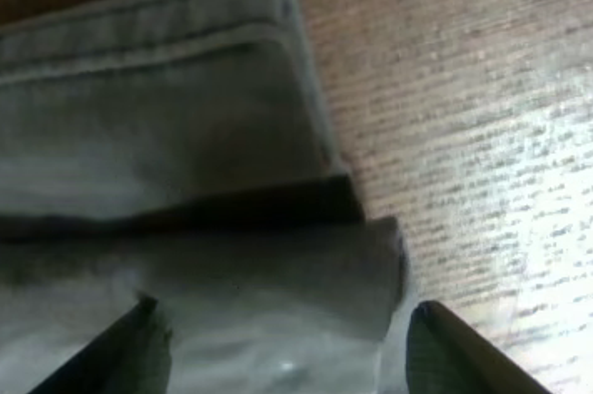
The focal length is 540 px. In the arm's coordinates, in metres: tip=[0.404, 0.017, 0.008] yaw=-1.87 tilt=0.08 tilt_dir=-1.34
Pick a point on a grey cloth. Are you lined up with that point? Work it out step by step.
Grey cloth: at (104, 112)
Going straight down, the gripper lands at: (284, 302)
Gap right in the image ≈ -0.030 m
Gap up in the image ≈ 0.036 m
Image right, in the arm's axes = (cos(yaw), sin(yaw)) = (cos(-1.87), sin(-1.87)) = (-0.295, -0.956)
Image up, in the arm's axes = (-sin(yaw), cos(yaw)) = (0.956, -0.295)
Move = gap right × image right + gap up × image up = -0.030 × (-0.295, -0.956) + 0.036 × (0.956, -0.295) = (0.043, 0.018) m
Goal = tip + move = (0.404, 0.017) + (0.043, 0.018) = (0.447, 0.035) m
Distance to move = √(0.043² + 0.018²) = 0.047 m
Lined up (within 0.02 m)? 0.047 ≥ 0.02, so no
